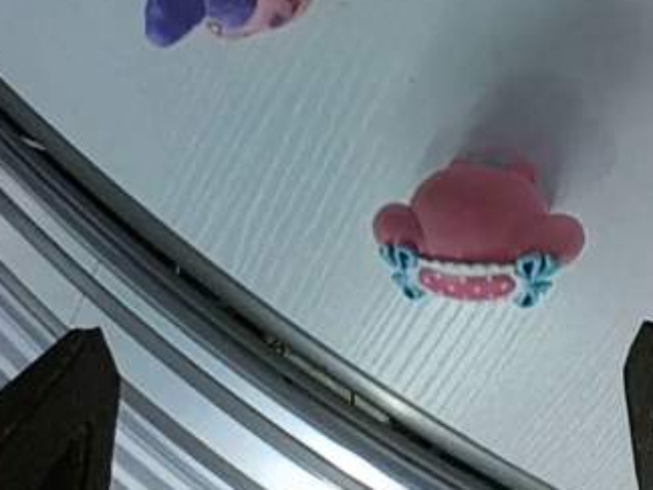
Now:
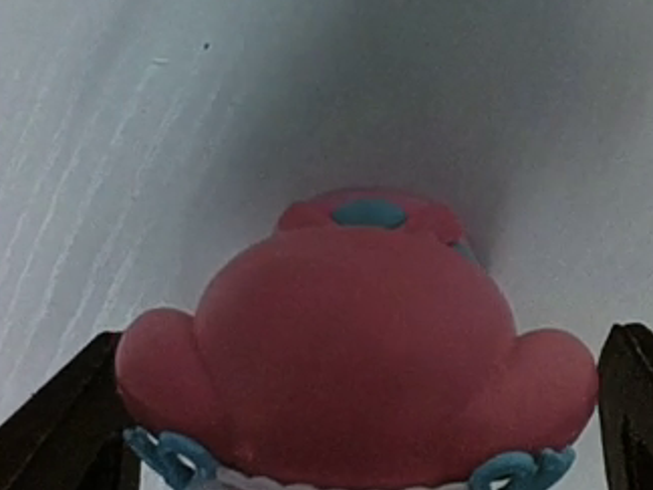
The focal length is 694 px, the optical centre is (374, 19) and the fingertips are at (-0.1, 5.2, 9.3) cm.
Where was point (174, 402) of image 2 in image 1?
[400, 234]
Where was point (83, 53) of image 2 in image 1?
[343, 84]
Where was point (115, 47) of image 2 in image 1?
[361, 80]
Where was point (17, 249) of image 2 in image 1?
[300, 190]
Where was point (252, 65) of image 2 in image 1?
[435, 89]
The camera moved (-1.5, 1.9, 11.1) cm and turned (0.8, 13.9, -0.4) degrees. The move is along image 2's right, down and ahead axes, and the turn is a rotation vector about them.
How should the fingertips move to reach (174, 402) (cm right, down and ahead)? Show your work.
In image 1: (400, 234)
Lens distortion: too large to triangulate
Depth ≈ 6.3 cm
Right of the camera ≈ -2.1 cm
Down from the camera ≈ 4.0 cm
Offset = (right, down, depth) - fingertips = (-2.1, 4.0, 6.3) - (-0.1, 5.2, 9.3) = (-2.0, -1.2, -3.0) cm
If I closed now, would that point be between the fingertips? no
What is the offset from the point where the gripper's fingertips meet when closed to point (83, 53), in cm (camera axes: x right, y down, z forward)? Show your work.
In image 1: (343, 84)
Lens distortion: too large to triangulate
Depth ≈ 11.9 cm
Right of the camera ≈ -5.3 cm
Down from the camera ≈ 0.6 cm
Offset = (right, down, depth) - fingertips = (-5.3, 0.6, 11.9) - (-0.1, 5.2, 9.3) = (-5.2, -4.6, 2.6) cm
If I closed now, would that point be between the fingertips? no
